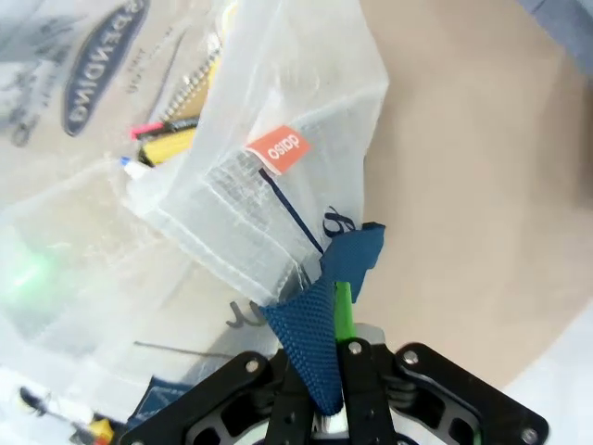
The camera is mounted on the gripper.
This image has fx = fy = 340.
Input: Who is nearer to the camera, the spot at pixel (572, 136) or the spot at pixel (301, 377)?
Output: the spot at pixel (301, 377)
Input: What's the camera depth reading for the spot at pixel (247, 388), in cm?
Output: 9.2 cm
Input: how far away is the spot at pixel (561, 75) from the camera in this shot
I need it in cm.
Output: 27.3 cm
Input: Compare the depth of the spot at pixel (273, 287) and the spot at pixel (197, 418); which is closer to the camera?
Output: the spot at pixel (197, 418)
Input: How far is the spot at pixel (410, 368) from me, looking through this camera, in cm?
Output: 9.2 cm
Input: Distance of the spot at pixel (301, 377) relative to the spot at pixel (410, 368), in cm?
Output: 3.3 cm
